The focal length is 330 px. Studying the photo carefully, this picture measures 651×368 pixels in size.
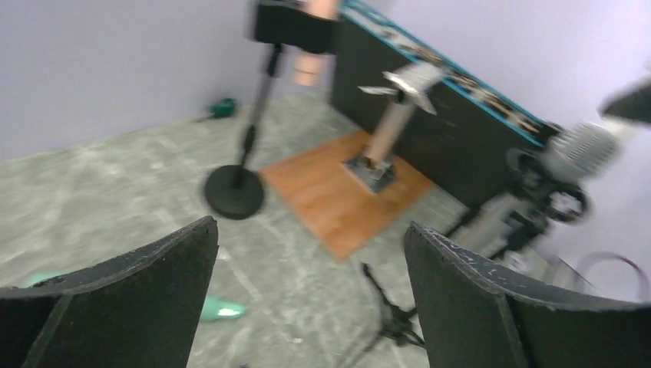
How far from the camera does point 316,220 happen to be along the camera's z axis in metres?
0.581

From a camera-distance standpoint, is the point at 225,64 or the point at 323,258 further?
the point at 225,64

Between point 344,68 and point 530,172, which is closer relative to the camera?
point 530,172

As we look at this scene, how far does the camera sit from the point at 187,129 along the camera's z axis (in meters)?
0.627

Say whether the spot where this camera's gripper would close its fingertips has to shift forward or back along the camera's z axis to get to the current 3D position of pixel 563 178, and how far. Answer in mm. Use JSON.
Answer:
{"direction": "forward", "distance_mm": 161}

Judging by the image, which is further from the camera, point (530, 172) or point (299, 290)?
point (299, 290)

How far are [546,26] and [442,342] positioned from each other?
76.4 cm

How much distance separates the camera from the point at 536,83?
68.9 centimetres

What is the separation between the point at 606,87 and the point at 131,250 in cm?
85.6

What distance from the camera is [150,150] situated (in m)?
0.564

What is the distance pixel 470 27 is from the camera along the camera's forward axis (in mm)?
735

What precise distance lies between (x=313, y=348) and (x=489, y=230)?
0.282 metres

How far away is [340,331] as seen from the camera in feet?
1.575

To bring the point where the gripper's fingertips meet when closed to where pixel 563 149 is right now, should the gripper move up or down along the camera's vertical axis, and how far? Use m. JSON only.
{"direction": "up", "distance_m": 0.052}

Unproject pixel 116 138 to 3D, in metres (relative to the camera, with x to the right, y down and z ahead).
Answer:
(-0.352, -0.081, 0.555)

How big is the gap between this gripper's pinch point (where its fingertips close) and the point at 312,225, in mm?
427

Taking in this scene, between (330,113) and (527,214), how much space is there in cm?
59.5

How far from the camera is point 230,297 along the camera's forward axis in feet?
1.496

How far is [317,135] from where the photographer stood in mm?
758

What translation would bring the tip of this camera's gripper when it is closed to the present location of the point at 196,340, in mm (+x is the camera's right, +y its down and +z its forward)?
(-152, 173, 258)

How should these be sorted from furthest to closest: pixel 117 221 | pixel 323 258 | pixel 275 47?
pixel 323 258 > pixel 117 221 > pixel 275 47

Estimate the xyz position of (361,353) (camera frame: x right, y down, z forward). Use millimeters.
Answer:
(52, 239, 471)

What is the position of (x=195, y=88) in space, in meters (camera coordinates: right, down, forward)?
(-0.240, -0.182, 0.613)

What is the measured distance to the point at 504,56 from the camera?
710 millimetres

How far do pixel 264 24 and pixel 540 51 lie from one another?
60.5cm

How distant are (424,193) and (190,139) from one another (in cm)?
50.7

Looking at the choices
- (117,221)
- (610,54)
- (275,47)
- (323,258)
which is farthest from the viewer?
(610,54)
